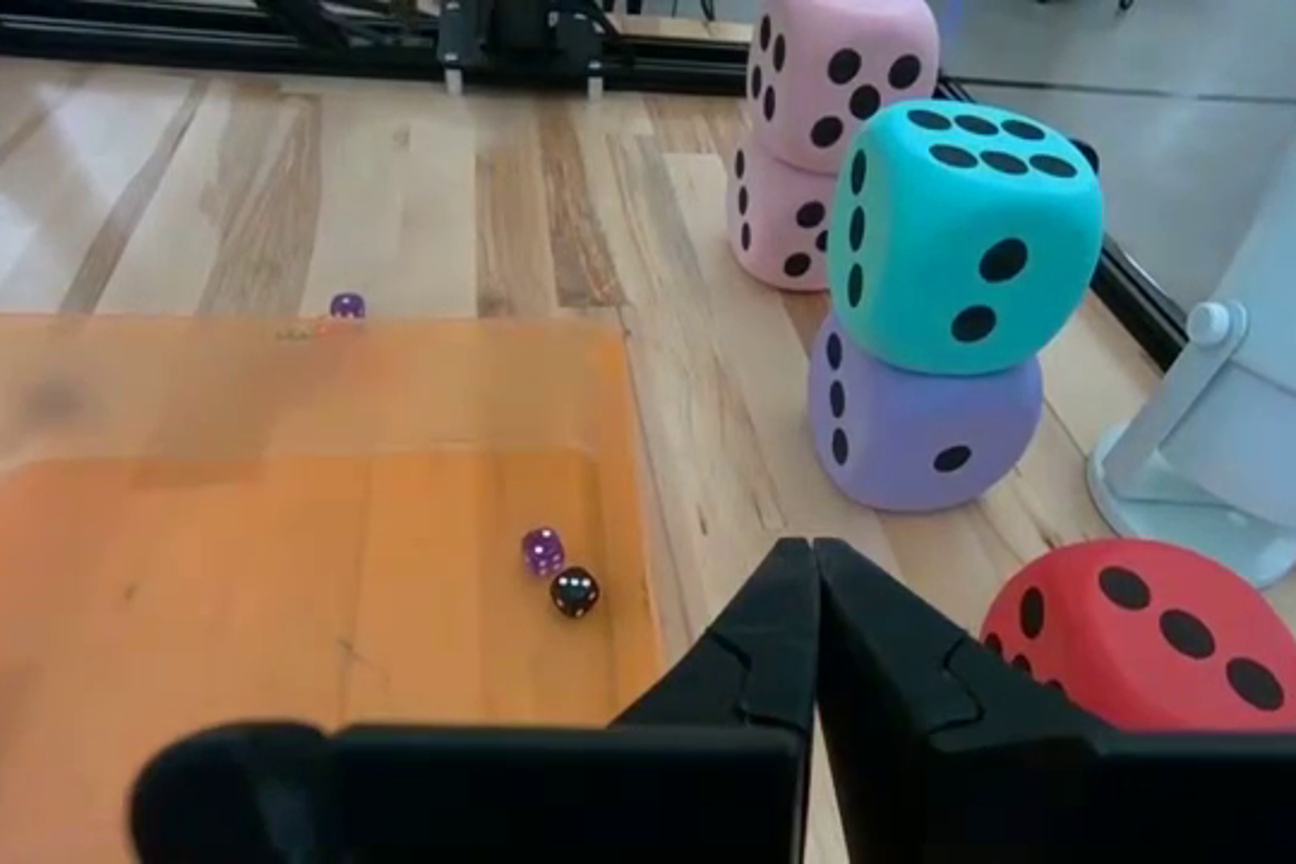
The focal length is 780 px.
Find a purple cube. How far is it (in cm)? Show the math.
Position in the image: (920, 435)
Endpoints: (808, 402), (1024, 448)
Size in the image = sqrt((1024 - 808)^2 + (448 - 402)^2) = 221 px
Physical size: about 9.9 cm
Distance = focal length * physical size / size in the image = 780 * 9.9 / 221 = 34.9 cm
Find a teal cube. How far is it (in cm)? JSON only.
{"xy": [968, 205], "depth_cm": 25.7}
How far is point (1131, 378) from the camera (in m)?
0.472
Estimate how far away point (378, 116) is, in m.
0.556
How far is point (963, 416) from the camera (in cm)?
32.1
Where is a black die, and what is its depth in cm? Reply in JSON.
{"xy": [574, 586], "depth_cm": 29.6}
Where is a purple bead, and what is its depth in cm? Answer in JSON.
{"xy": [541, 541], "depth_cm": 31.1}
